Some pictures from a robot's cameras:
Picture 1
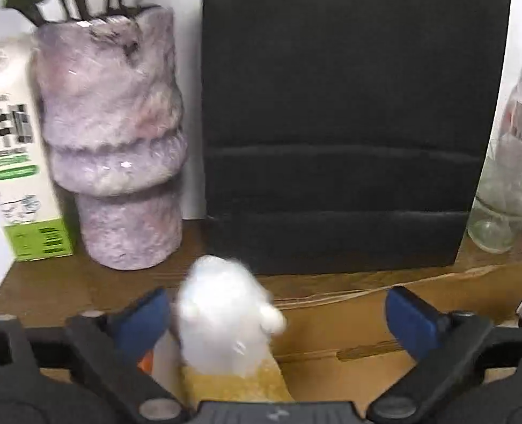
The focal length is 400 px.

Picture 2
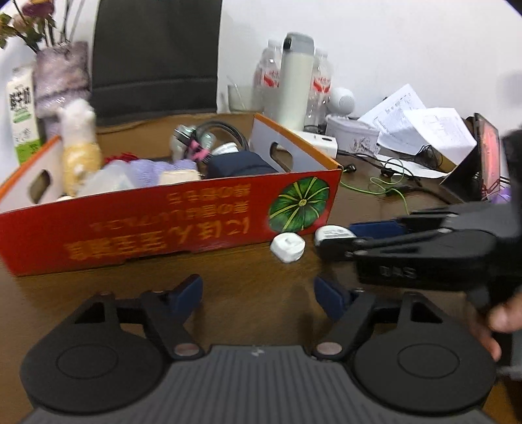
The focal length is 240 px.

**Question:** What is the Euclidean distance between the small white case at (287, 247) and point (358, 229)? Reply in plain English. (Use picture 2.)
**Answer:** The distance separating the small white case at (287, 247) and point (358, 229) is roughly 7.0 cm.

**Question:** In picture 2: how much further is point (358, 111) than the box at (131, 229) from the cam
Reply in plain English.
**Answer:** Subtracting the depth of the box at (131, 229) from that of point (358, 111) gives 47.7 cm.

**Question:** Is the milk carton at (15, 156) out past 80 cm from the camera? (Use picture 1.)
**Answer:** No.

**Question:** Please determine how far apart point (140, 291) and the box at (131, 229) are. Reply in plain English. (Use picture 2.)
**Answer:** The segment joining point (140, 291) and the box at (131, 229) has a length of 4.7 cm.

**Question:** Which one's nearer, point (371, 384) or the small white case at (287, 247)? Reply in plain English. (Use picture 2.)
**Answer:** Looking at point (371, 384) and the small white case at (287, 247), what sits nearer the lens is point (371, 384).

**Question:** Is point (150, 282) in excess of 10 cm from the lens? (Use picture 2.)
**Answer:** Yes.

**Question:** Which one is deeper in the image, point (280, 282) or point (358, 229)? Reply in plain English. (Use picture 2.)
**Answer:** Comparing point (358, 229) with point (280, 282), the object at greater depth is point (358, 229).

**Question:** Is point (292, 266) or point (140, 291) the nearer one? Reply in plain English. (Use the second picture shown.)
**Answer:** Between point (292, 266) and point (140, 291), the one that comes first in depth is point (140, 291).

